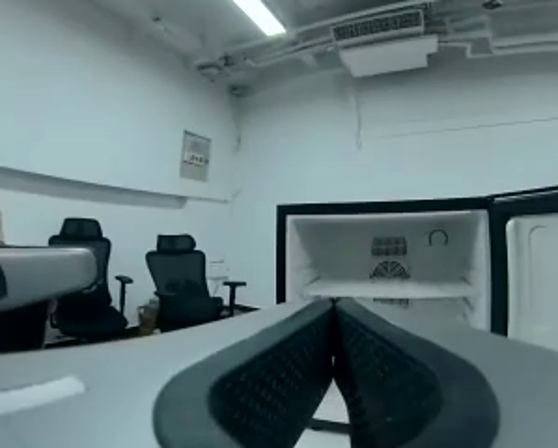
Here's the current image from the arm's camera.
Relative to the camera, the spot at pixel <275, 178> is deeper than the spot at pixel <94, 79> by 1.32 meters.
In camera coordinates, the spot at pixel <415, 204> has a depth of 0.47 meters.
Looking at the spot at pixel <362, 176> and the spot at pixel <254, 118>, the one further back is the spot at pixel <254, 118>.
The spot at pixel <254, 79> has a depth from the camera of 3.63 meters.
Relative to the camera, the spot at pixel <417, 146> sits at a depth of 2.63 meters.
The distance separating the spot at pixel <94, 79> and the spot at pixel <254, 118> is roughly 2.03 meters.
